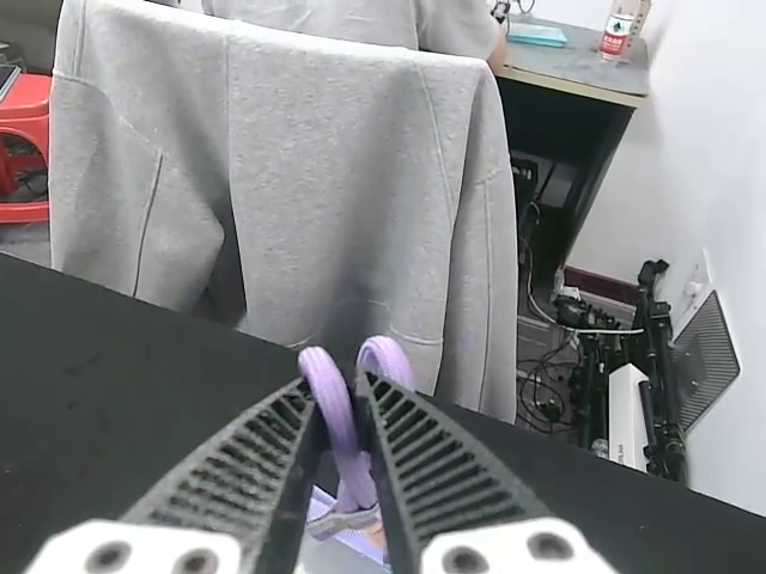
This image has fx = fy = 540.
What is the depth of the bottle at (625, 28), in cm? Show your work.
Actual size ≈ 8.7 cm
Opposite edges: (606, 22), (638, 33)
Size in pixels = sqrt((638 - 606)^2 + (33 - 22)^2) = 34 px
Distance = focal length * actual size / size in pixels = 540 * 8.7 / 34 = 138.2 cm
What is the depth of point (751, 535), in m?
0.432
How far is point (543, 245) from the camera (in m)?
1.758
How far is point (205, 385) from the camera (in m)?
0.488
